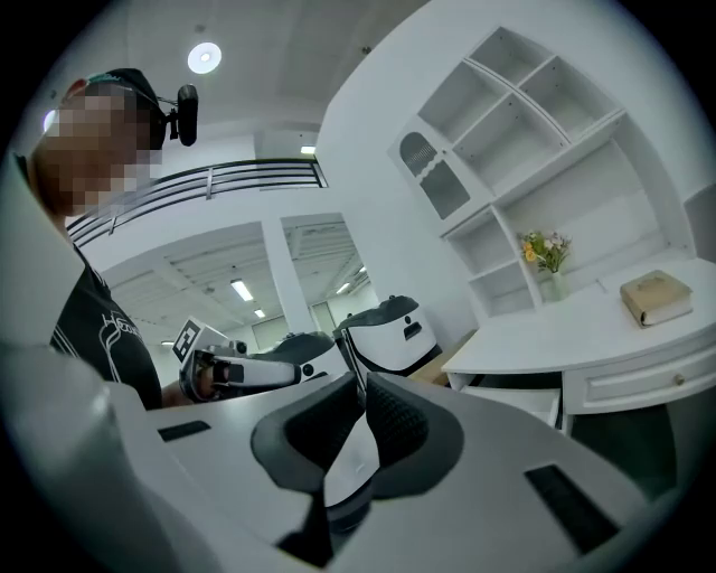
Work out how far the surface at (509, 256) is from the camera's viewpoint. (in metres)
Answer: Approx. 0.727 m
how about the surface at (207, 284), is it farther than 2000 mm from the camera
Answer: Yes
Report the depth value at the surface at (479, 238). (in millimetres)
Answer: Approx. 850 mm
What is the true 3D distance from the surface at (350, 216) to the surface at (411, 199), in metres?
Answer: Approx. 0.985 m
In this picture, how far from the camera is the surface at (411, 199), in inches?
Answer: Approx. 48.0 in
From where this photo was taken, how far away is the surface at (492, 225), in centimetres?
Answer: Approx. 76.1 cm
